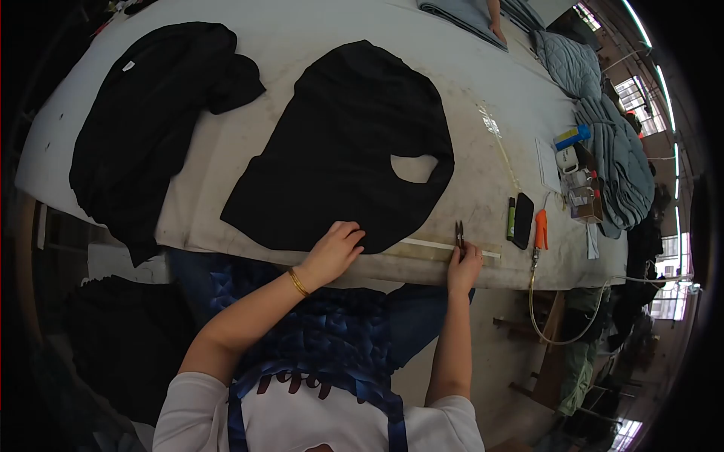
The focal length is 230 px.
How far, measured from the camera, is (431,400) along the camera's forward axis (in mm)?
313

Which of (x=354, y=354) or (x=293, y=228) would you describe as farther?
(x=293, y=228)

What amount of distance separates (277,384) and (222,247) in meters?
0.306

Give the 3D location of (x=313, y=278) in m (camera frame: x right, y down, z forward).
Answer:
(-0.069, 0.079, 0.367)

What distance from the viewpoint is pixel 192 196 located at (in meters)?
0.399

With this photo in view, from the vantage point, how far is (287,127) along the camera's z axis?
1.512ft

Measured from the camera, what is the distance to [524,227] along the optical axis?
0.558m

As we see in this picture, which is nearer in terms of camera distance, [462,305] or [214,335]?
[214,335]

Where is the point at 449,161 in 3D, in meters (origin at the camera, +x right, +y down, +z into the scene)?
(0.228, -0.170, 0.519)

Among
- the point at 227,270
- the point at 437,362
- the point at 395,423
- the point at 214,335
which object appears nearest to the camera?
the point at 395,423

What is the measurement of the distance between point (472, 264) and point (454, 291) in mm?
71

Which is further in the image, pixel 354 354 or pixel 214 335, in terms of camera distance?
pixel 354 354

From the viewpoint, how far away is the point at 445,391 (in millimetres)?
319

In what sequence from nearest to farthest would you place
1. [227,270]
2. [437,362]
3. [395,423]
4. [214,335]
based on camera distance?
[395,423], [214,335], [437,362], [227,270]

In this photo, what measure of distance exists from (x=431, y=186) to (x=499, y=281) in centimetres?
33.0

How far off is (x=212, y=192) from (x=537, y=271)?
2.989ft

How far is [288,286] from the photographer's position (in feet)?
1.151

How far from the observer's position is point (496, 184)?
0.571 metres

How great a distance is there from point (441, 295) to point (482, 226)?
0.676ft

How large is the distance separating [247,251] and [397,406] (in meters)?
0.377

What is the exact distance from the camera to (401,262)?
1.596 feet

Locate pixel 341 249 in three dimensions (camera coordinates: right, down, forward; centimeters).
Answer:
(-2.5, 3.2, 39.9)

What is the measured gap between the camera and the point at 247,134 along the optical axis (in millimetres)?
443
